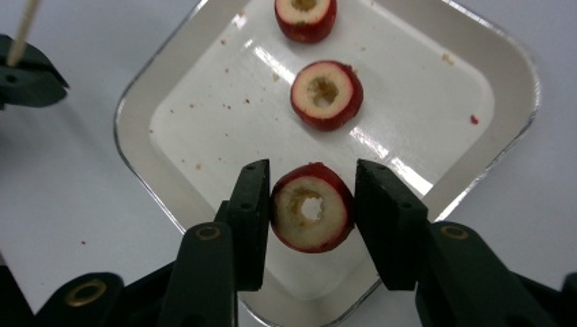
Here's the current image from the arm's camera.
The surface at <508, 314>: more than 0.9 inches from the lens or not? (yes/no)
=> yes
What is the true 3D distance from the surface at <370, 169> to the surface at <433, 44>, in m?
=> approx. 0.085 metres
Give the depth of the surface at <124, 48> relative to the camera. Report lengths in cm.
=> approx. 18.2 centimetres
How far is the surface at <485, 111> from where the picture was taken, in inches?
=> approx. 4.9 inches
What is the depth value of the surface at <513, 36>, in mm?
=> approx. 130 millimetres
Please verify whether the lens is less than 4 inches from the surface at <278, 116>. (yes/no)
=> no
